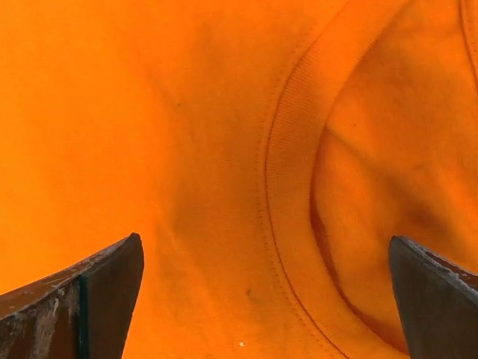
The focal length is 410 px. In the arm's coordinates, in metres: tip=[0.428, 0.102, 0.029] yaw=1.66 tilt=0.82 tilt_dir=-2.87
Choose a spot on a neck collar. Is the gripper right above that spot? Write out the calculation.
Neck collar: pixel (291, 185)
Going straight down, the gripper lands at: (271, 238)
Gap right in the image ≈ 0.008 m
Gap up in the image ≈ 0.021 m
Image right, in the arm's axes = (cos(yaw), sin(yaw)) = (cos(1.66), sin(1.66)) = (-0.089, 0.996)
Image up, in the arm's axes = (-sin(yaw), cos(yaw)) = (-0.996, -0.089)
Move = gap right * image right + gap up * image up = 0.008 * (-0.089, 0.996) + 0.021 * (-0.996, -0.089) = (-0.022, 0.006) m
Target = tip + move = (0.428, 0.102) + (-0.022, 0.006) = (0.406, 0.108) m
Length of the move = sqrt((-0.022)^2 + 0.006^2) = 0.023 m
Lined up (within 0.02 m)? 0.023 >= 0.02, so no
